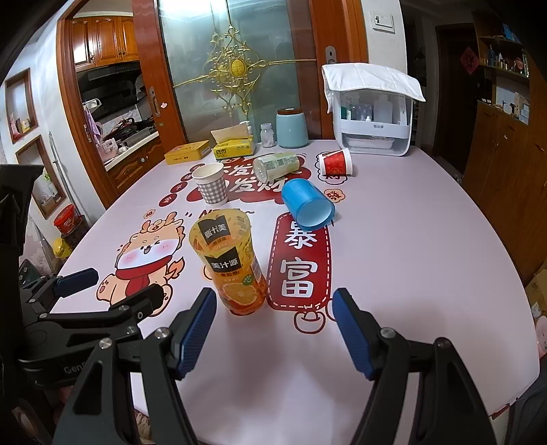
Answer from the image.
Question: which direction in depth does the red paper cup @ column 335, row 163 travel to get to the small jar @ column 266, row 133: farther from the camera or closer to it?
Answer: farther

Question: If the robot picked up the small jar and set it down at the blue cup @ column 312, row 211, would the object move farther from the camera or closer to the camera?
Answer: closer

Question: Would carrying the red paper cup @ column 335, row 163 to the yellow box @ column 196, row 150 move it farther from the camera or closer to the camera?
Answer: farther

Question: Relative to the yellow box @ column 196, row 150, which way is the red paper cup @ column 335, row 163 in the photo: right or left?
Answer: right

